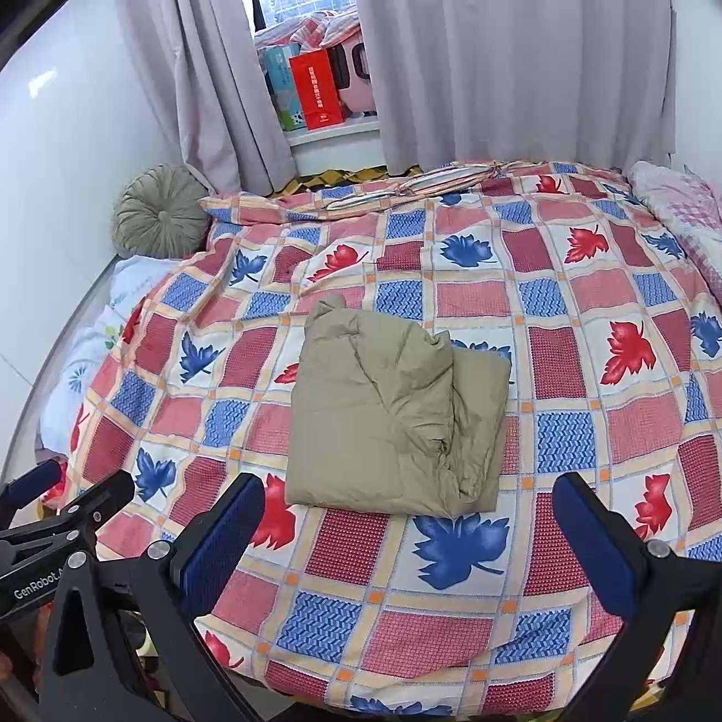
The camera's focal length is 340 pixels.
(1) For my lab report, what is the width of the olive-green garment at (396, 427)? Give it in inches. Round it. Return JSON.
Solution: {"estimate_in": 12}
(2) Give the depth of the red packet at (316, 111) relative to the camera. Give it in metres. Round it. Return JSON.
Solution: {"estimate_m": 0.97}
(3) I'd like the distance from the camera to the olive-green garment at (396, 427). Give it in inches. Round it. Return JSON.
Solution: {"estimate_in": 17}
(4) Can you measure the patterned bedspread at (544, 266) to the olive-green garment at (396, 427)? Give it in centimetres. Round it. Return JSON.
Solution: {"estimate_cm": 51}
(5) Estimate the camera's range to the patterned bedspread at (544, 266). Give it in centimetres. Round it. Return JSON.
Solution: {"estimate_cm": 68}
